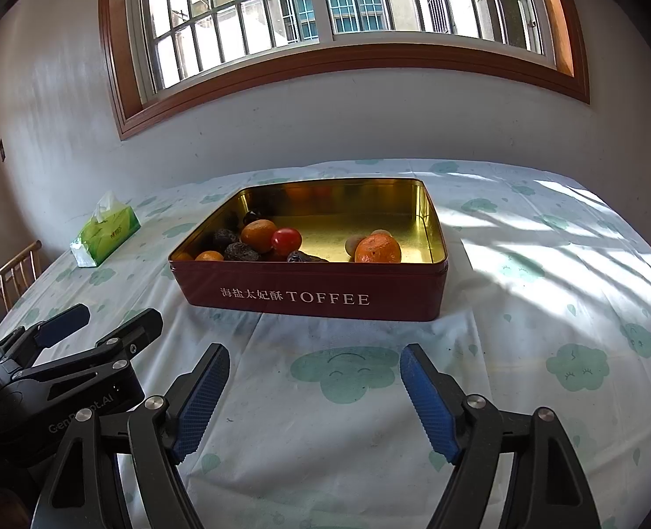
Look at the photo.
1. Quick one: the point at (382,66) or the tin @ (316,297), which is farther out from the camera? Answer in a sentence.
My answer is the point at (382,66).
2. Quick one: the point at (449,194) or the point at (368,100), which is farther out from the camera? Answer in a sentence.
My answer is the point at (368,100).
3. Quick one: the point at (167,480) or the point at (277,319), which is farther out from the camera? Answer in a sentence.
My answer is the point at (277,319).
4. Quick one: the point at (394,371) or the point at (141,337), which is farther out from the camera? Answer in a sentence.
My answer is the point at (394,371).
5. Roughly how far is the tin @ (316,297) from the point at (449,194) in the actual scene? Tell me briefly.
Estimated: 29.7cm.
